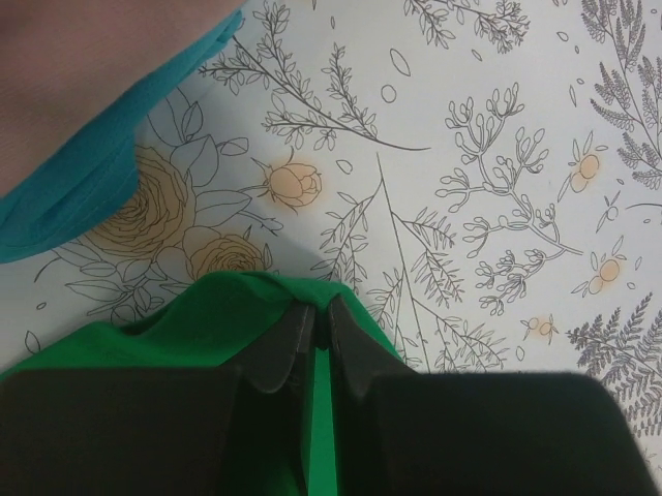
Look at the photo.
In this picture, how far from the camera is the surface at (231, 120) in centimetres?
Somewhere near 13.7 cm.
Find the distance between the surface at (288, 42) and the camera. I need it in centimetres.
13.4 cm from the camera.
what is distance of the surface at (47, 162) to the camera
I need it in centimetres.
I'd say 9.6 cm.
Which is nearer to us in this shot, the surface at (370, 206) or the surface at (155, 180)?
Going with the surface at (155, 180).
Between the surface at (170, 25) and the surface at (630, 171), what's closest to the camera?
The closer one is the surface at (170, 25).
Length of the straight line joining the surface at (170, 25) and the surface at (47, 162) in centimetres?
Somewhere around 4.6 cm.
